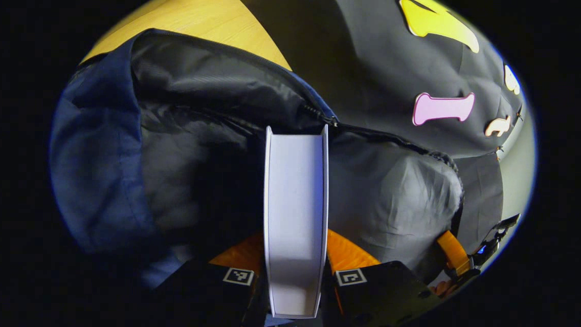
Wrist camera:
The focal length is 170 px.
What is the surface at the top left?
Light wood-look surface
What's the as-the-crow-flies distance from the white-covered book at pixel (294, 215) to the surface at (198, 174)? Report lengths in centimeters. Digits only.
9.6
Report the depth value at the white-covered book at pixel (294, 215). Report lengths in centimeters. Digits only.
9.5
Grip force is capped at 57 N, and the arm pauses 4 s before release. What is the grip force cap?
57 N
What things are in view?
White object, dark bag, gripper fingers, bone-shaped cutouts
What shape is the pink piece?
It is shaped like a bone, narrow in the middle with wider ends.
